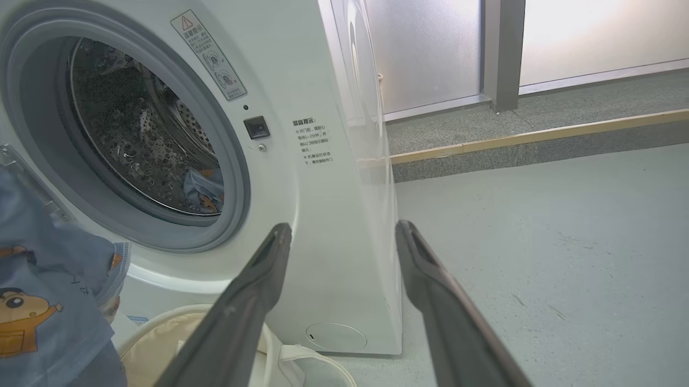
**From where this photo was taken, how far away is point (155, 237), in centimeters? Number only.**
42.9

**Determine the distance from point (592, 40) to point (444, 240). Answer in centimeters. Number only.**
102.7

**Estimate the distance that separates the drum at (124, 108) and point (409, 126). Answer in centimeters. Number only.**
96.5

